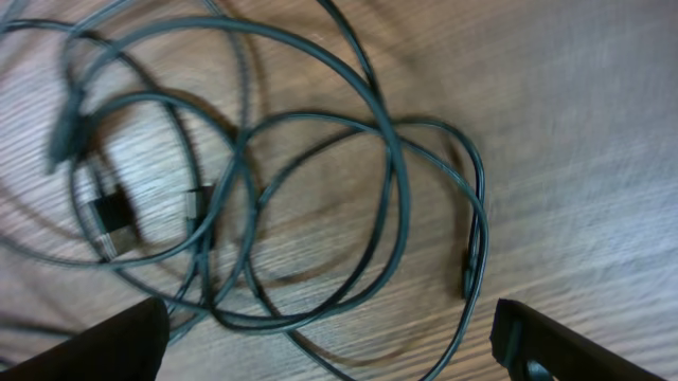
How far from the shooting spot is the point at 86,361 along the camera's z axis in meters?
0.064

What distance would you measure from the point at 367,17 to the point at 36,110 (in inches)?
6.08

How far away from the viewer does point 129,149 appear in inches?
6.20

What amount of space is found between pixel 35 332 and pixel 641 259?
0.308 metres

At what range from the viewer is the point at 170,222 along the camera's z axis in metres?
0.165

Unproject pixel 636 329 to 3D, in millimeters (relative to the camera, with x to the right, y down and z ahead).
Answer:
(144, 67, 164)

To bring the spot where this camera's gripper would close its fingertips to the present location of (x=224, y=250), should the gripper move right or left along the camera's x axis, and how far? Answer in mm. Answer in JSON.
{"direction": "left", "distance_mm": 54}

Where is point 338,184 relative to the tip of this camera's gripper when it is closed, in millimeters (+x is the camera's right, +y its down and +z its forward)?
(1, -37, 61)

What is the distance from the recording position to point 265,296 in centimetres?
17.1

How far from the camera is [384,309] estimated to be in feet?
0.555

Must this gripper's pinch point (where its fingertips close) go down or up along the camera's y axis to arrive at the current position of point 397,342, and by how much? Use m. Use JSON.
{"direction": "down", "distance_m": 0.043}

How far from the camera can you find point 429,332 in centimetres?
17.1

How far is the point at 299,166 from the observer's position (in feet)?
0.507

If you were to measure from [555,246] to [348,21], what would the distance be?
13.5 centimetres

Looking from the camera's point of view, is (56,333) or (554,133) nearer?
(554,133)

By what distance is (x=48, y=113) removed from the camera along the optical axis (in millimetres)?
156

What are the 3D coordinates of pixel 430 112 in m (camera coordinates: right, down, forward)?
(0.040, -0.033, 0.145)

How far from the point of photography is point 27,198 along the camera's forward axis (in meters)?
0.167

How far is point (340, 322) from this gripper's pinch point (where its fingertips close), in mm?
84

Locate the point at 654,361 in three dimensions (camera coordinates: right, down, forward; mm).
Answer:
(155, 84, 167)

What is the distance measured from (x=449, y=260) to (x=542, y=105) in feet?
0.257

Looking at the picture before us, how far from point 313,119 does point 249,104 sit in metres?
0.028

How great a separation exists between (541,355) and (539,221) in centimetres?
9.3

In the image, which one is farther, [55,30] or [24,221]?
[24,221]
